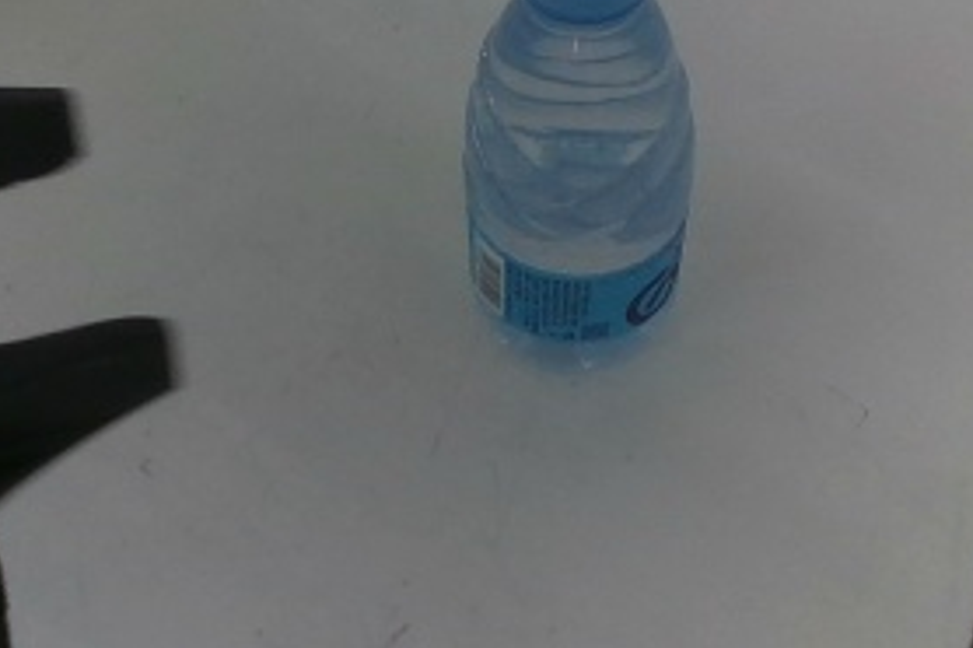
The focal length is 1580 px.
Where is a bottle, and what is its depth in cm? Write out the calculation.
Pixel: (579, 113)
Endpoints: (467, 127), (691, 127)
Apparent span = 691 - 467 = 224 px
Real span: about 6.3 cm
Distance = focal length * real span / apparent span = 1580 * 6.3 / 224 = 44.4 cm
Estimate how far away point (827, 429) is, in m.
0.488
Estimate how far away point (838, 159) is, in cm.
54.9
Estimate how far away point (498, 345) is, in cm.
51.1
